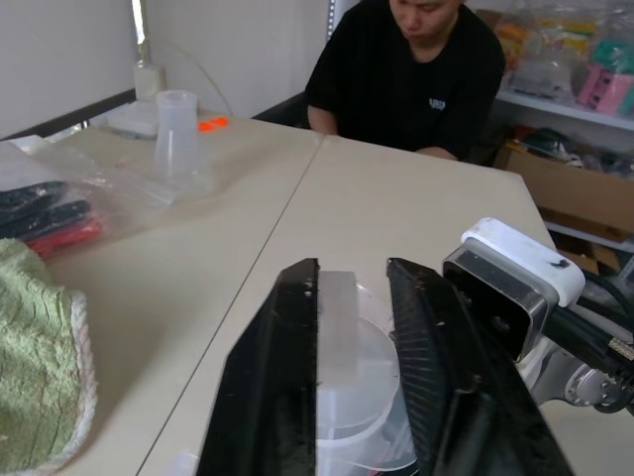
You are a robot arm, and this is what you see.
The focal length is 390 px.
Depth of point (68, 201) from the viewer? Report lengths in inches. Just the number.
15.9
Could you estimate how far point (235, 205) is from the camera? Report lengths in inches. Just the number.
21.0
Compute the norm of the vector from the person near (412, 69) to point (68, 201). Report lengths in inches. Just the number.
32.6
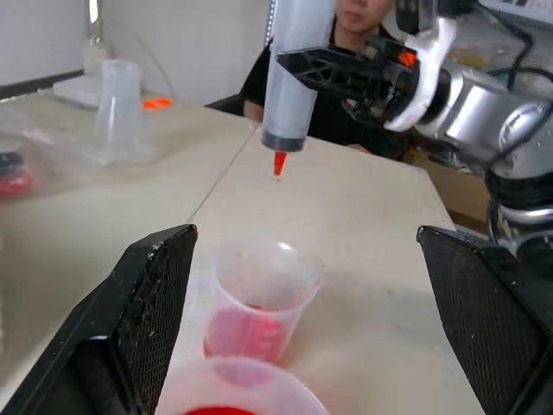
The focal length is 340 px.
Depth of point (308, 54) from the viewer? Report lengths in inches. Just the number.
8.8
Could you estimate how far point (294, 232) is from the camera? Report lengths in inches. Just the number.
17.5
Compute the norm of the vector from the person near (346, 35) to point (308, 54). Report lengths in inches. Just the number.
30.2
